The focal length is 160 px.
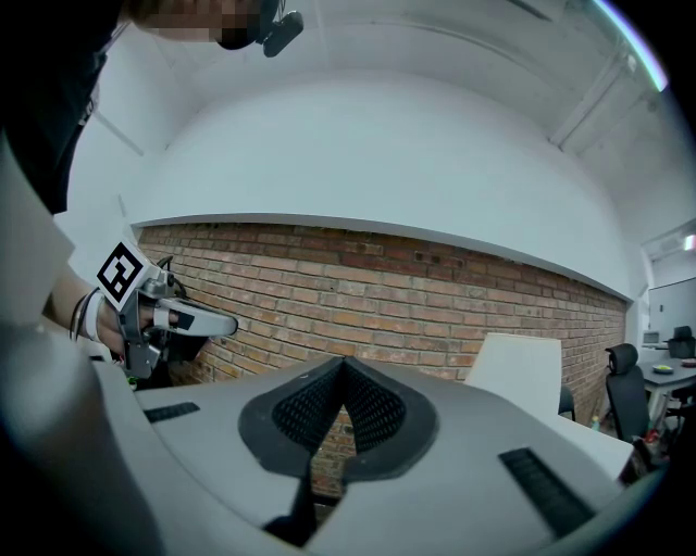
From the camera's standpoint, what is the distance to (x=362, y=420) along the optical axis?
81 millimetres

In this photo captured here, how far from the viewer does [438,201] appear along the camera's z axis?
0.551 m

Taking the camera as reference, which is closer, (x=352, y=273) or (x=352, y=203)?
(x=352, y=203)

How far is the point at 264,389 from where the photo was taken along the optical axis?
6.2 centimetres

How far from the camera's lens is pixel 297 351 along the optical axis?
2.064 ft

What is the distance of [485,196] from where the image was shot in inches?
21.31

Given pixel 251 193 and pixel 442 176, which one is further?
pixel 251 193

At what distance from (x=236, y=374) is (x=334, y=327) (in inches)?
20.93

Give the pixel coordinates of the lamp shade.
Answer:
(522, 373)

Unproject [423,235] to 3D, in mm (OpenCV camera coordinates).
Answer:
(296, -160, 584)

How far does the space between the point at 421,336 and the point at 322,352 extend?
399 millimetres

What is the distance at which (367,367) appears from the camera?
9.4 cm

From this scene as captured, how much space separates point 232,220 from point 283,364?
72.2 centimetres

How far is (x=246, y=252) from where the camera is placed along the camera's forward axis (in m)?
0.744

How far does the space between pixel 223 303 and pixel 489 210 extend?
1.280m

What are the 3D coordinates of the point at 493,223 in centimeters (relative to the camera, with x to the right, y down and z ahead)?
(59.4, -21.7, 51.7)

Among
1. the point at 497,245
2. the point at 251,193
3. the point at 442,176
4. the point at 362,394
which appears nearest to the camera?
the point at 362,394

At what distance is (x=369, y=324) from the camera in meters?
0.629
